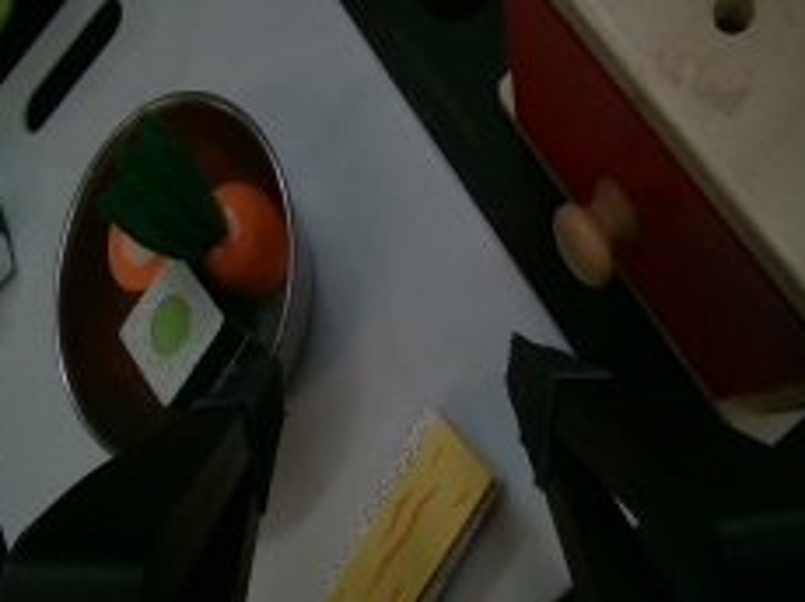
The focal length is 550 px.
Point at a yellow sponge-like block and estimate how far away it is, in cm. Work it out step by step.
Location: (411, 547)
Opposite edges: (363, 528), (447, 577)
Size in the image = √((447 − 363)² + (577 − 528)²) = 97 px
True size ≈ 3.3 cm
Depth = focal length × true size / size in the image = 550 × 3.3 / 97 = 18.7 cm
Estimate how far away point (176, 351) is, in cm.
21.9
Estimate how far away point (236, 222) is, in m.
0.228
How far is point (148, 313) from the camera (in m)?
0.224
